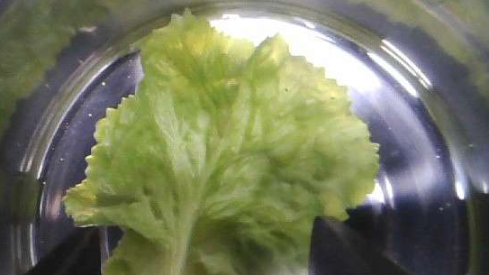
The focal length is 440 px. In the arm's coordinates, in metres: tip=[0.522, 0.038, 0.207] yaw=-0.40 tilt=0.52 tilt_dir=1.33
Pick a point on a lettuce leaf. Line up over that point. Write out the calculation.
Lettuce leaf: pixel (222, 149)
Going straight down, the gripper lands at: (205, 246)
Error right in the picture ≈ 0.004 m
Error up in the picture ≈ 0.028 m
Picture right, in the arm's axes = (cos(yaw), sin(yaw)) = (cos(-0.40), sin(-0.40)) = (0.921, -0.389)
Picture up, in the arm's axes = (-sin(yaw), cos(yaw)) = (0.389, 0.921)
Move = error right × picture right + error up × picture up = 0.004 × (0.921, -0.389) + 0.028 × (0.389, 0.921) = (0.015, 0.024) m
Target = tip + move = (0.522, 0.038) + (0.015, 0.024) = (0.537, 0.062) m
Distance to move = √(0.015² + 0.024²) = 0.028 m
Lined up before moving (within 0.02 m)? 0.028 ≥ 0.02, so no
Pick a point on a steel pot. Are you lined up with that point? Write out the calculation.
Steel pot: pixel (466, 77)
Going straight down, the gripper lands at: (205, 246)
Error right in the picture ≈ 0.079 m
Error up in the picture ≈ 0.052 m
Picture right, in the arm's axes = (cos(yaw), sin(yaw)) = (cos(-0.40), sin(-0.40)) = (0.921, -0.389)
Picture up, in the arm's axes = (-sin(yaw), cos(yaw)) = (0.389, 0.921)
Move = error right × picture right + error up × picture up = 0.079 × (0.921, -0.389) + 0.052 × (0.389, 0.921) = (0.093, 0.017) m
Target = tip + move = (0.522, 0.038) + (0.093, 0.017) = (0.615, 0.055) m
Distance to move = √(0.093² + 0.017²) = 0.095 m
Lined up (within 0.02 m)? 0.095 ≥ 0.02, so no
